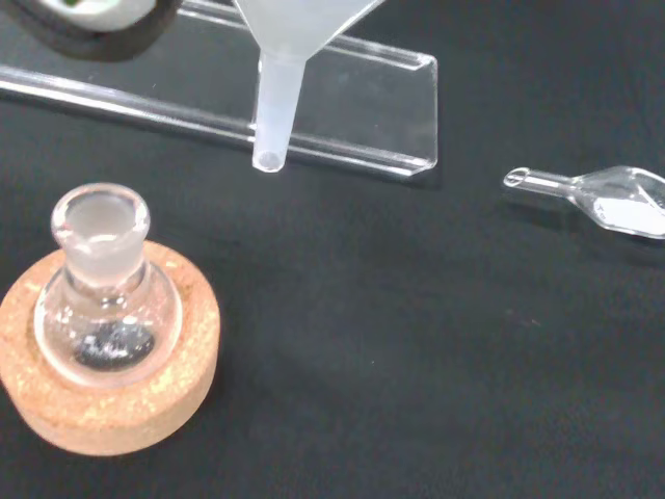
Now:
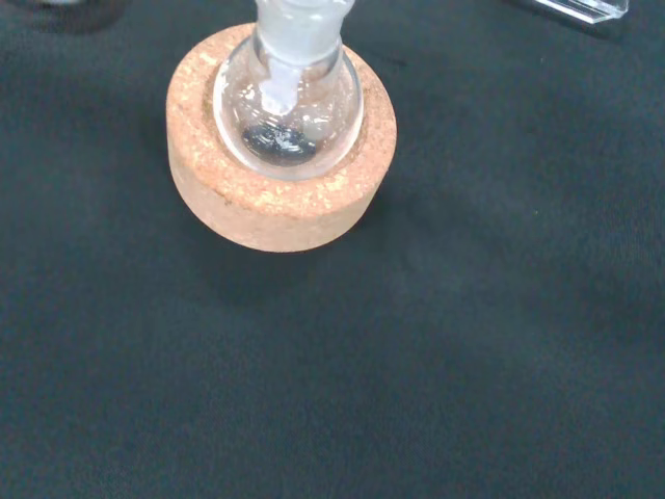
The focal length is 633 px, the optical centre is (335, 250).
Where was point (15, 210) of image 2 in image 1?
out of view
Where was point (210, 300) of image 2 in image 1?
out of view
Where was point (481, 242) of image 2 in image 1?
[323, 403]
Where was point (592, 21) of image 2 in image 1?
[409, 173]
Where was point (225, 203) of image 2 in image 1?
[52, 425]
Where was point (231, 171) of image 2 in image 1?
[55, 393]
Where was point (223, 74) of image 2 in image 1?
[42, 303]
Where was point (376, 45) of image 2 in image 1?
[212, 229]
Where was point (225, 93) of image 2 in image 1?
[45, 320]
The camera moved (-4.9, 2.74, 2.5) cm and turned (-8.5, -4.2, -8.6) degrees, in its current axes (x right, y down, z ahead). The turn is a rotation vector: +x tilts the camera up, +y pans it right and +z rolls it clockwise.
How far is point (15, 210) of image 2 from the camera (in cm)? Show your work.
Match in image 1: out of view, so can't triangulate
Estimated depth ~ 21.1 cm
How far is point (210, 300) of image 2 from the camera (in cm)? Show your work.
Match in image 1: out of view, so can't triangulate
Estimated depth ~ 21.4 cm
